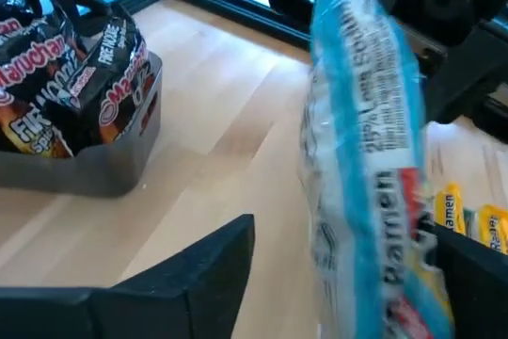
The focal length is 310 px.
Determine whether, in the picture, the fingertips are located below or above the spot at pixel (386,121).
below
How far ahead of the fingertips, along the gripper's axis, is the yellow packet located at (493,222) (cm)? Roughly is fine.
12 centimetres
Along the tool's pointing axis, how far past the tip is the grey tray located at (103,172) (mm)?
148 millimetres
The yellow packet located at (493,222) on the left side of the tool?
nope
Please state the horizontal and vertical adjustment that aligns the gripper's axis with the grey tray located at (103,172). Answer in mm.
182 millimetres to the left, 34 millimetres down
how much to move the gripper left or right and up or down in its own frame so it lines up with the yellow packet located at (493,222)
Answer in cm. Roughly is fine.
15 centimetres to the right, 7 centimetres down
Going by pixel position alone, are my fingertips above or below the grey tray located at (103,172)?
below
